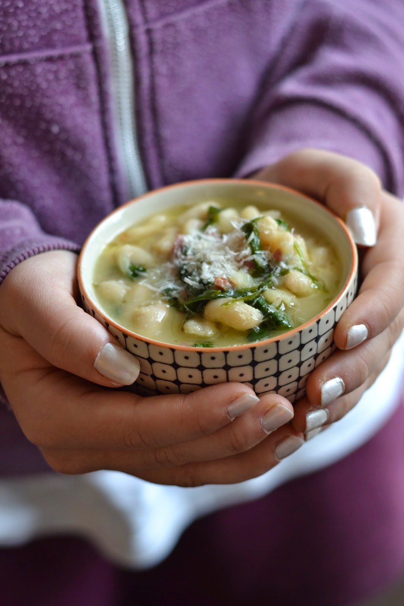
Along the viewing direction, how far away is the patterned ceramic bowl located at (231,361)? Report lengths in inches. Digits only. 13.1
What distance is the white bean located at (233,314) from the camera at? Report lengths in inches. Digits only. 13.8
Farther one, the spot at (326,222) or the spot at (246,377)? spot at (326,222)
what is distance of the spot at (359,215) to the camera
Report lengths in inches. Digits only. 15.6
